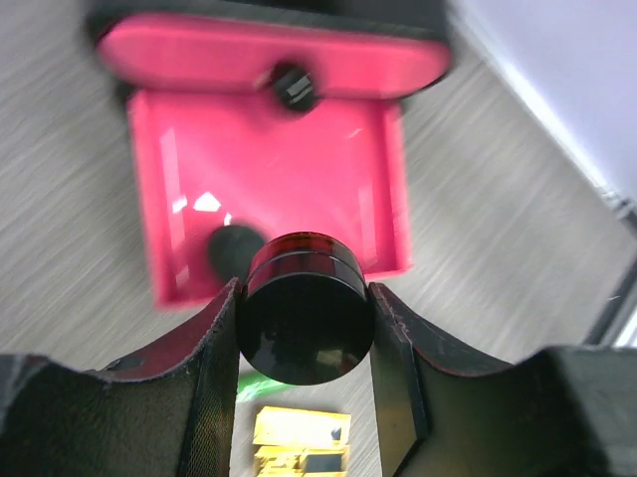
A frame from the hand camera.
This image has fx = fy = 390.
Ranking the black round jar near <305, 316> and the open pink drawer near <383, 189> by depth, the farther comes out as the open pink drawer.
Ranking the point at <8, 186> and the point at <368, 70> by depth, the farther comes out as the point at <8, 186>.
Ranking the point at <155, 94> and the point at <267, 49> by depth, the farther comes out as the point at <155, 94>.
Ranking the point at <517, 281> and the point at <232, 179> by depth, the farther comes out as the point at <517, 281>.
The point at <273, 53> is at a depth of nineteen centimetres.
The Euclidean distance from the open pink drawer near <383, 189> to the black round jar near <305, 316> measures eighteen centimetres.
